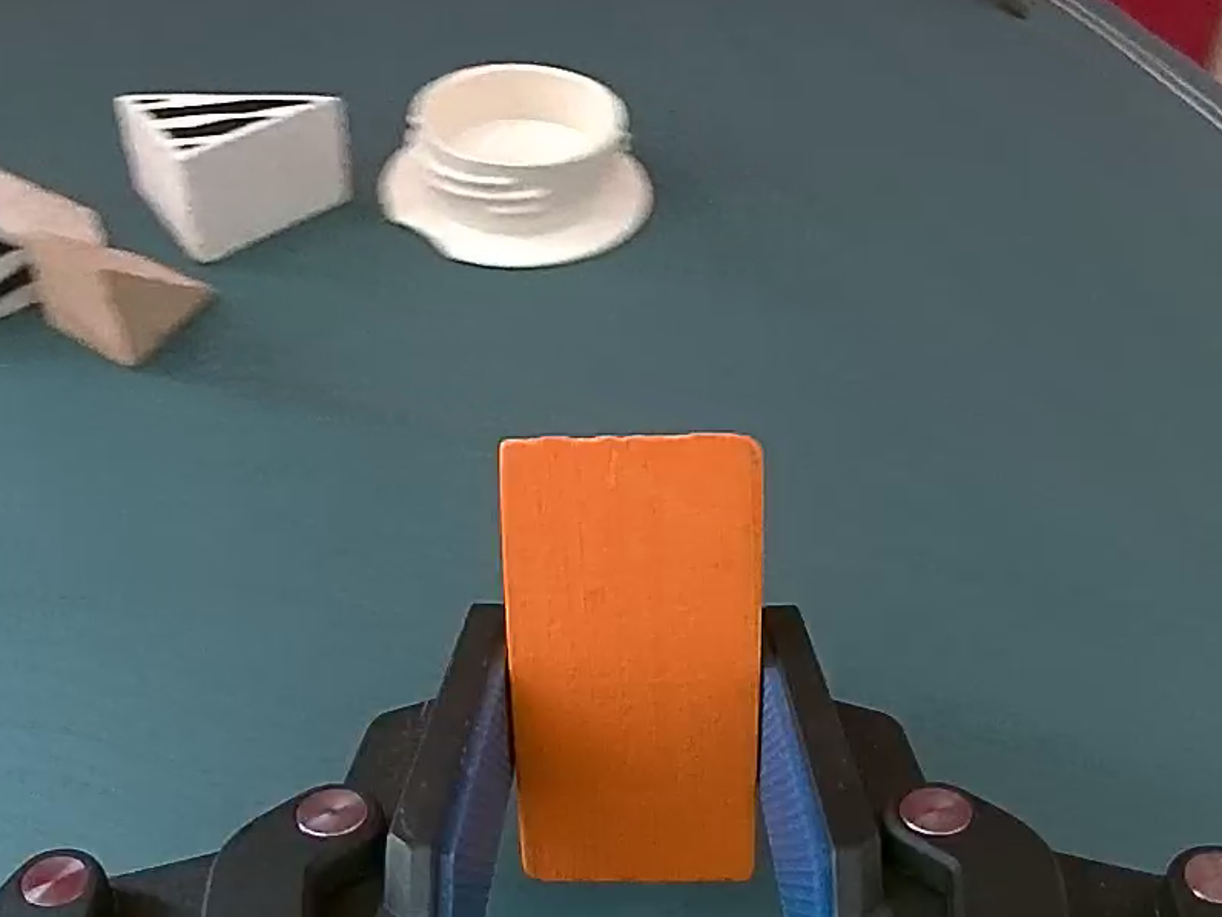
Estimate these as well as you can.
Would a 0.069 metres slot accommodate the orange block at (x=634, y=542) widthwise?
yes

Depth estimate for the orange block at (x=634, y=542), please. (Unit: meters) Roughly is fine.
0.10

